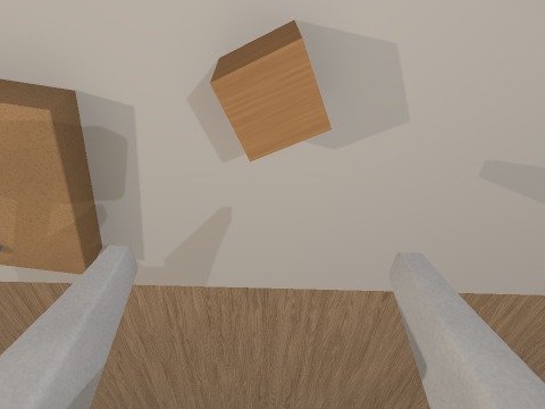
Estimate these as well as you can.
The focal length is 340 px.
Comparing the surface at 14,102 with the surface at 538,224, the object at greater depth is the surface at 538,224.
The depth of the surface at 5,217 is 0.235 m.
The photo places the block at 270,92 at a depth of 0.178 m.
Looking through the camera, the surface at 116,140 is about 0.242 m away.
